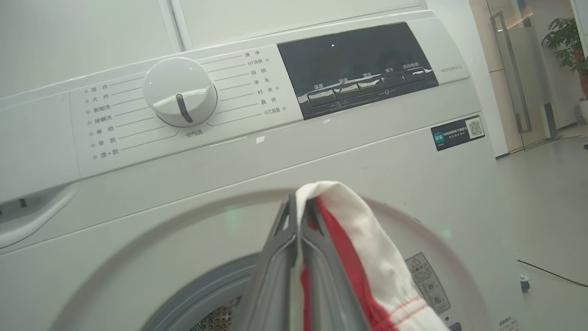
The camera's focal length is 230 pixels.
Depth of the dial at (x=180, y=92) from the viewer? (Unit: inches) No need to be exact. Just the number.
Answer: 7
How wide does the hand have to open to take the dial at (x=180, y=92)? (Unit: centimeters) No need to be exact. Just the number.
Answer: 5
